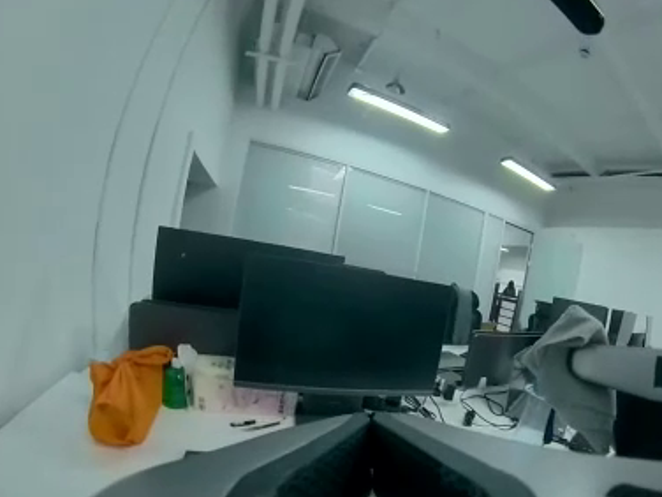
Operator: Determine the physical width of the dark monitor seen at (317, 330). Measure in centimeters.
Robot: Close to 31 cm.
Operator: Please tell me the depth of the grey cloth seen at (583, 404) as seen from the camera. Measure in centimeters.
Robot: 14 cm from the camera.
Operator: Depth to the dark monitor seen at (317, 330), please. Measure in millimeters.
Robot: I'd say 625 mm.
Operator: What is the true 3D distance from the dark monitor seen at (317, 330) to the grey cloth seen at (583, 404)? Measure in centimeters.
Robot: roughly 55 cm
